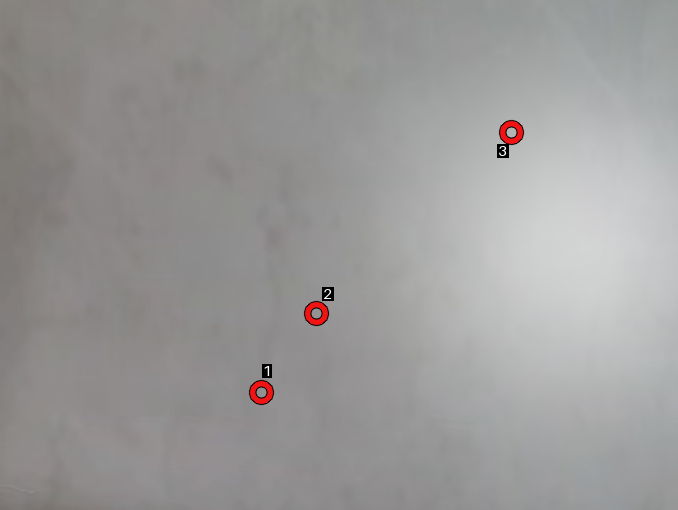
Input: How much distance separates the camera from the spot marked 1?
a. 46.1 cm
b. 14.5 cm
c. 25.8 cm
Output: a
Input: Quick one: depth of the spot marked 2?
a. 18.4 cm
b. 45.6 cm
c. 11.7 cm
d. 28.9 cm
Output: b
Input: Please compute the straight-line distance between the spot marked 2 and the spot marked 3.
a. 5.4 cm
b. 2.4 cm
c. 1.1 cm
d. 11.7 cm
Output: d
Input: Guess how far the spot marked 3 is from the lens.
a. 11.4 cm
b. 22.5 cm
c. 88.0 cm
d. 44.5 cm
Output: d
